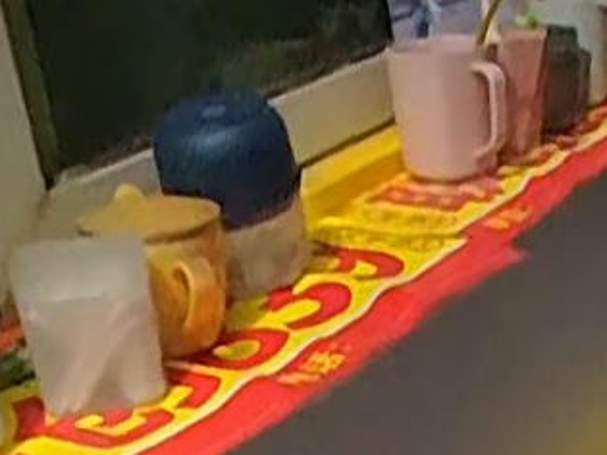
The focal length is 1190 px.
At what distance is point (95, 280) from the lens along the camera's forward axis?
595 mm

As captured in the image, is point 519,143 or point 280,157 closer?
point 280,157

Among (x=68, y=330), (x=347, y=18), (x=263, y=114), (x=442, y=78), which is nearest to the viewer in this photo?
(x=68, y=330)

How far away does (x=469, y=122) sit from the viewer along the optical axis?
0.864 meters

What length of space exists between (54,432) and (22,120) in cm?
17.9

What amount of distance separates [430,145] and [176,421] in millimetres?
364

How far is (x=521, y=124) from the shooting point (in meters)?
0.909

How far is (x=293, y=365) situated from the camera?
625 mm

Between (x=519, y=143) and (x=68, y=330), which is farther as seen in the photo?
(x=519, y=143)

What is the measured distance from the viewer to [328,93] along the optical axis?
862 mm

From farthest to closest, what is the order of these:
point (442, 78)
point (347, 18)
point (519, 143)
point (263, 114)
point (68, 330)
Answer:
point (347, 18), point (519, 143), point (442, 78), point (263, 114), point (68, 330)

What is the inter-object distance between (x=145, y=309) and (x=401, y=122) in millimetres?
332

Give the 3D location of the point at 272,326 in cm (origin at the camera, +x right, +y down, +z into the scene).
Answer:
(-1.8, 5.8, 68.8)

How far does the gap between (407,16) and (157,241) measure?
1.264ft

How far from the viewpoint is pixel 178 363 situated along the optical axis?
64.1 cm

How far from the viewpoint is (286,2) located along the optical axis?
112.7cm

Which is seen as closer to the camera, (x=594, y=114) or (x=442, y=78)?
(x=442, y=78)

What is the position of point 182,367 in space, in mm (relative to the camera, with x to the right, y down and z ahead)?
(-65, 75, 635)

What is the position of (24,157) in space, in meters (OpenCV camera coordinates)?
(-0.152, -0.038, 0.666)

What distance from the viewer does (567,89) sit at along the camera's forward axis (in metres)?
0.924

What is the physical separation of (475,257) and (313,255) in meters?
0.106

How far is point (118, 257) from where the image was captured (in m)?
0.600

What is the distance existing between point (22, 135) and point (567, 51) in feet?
1.456
